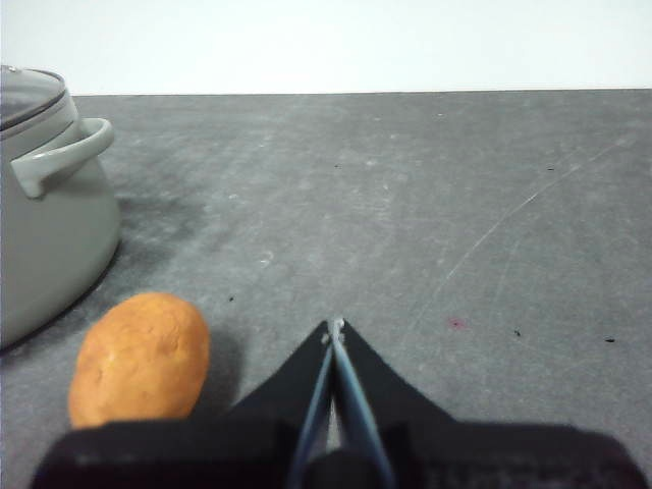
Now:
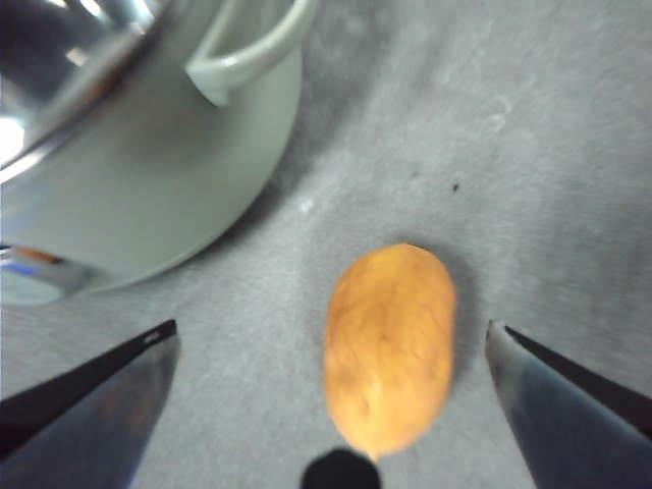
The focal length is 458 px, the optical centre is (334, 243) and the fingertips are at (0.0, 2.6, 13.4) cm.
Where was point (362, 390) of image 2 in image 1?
[98, 363]
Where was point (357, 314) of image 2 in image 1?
[108, 319]
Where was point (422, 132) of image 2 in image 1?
[209, 273]
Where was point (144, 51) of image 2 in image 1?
out of view
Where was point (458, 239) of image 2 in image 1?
[230, 327]
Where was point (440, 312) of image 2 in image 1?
[182, 318]
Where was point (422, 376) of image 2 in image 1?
[155, 347]
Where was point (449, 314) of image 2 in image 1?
[191, 321]
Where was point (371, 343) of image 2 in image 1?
[114, 330]
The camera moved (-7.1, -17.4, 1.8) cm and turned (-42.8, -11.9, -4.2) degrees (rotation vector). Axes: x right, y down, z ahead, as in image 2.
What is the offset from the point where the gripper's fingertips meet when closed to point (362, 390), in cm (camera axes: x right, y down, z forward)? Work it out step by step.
In image 1: (98, 363)
Lens distortion: small
Corrected for the turn = (98, 363) rotated by (42.8, 11.9, 4.2) degrees = (199, -14)
Disparity in y = -14 − 390 = -404 px
Pixels from centre = -14 − 243 = -257 px
Depth = (focal length × move down − pixels from centre × move ahead) ÷ disparity = (458 × (-17.4) − (-257) × 1.8) ÷ (-404) = (-7969.2 − (-462.6)) ÷ (-404) = -7506.6 ÷ (-404) = 18.6 cm
Right of the camera = (x − centre x) × depth ÷ focal length = (362 − 334) × 18.6 ÷ 458 = 1.1 cm
Down from the camera = (y − centre y) × depth ÷ focal length = (390 − 243) × 18.6 ÷ 458 = 6.0 cm
Offset = (right, down, depth) − fingertips = (1.1, 6.0, 18.6) − (0.0, 2.6, 13.4) = (1.1, 3.4, 5.2) cm
Between the fingers? no
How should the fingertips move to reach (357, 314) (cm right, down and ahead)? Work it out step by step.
In image 1: (108, 319)
Lens distortion: small
Corrected for the turn = (108, 319) rotated by (42.8, 11.9, 4.2) degrees = (199, -67)
Disparity in y = -67 − 314 = -381 px
Pixels from centre = -67 − 243 = -310 px
Depth = (focal length × move down − pixels from centre × move ahead) ÷ disparity = (458 × (-17.4) − (-310) × 1.8) ÷ (-381) = (-7969.2 − (-558)) ÷ (-381) = -7411.2 ÷ (-381) = 19.5 cm
Right of the camera = (x − centre x) × depth ÷ focal length = (357 − 334) × 19.5 ÷ 458 = 1.0 cm
Down from the camera = (y − centre y) × depth ÷ focal length = (314 − 243) × 19.5 ÷ 458 = 3.0 cm
Offset = (right, down, depth) − fingertips = (1.0, 3.0, 19.5) − (0.0, 2.6, 13.4) = (1.0, 0.4, 6.1) cm
Between the fingers? no
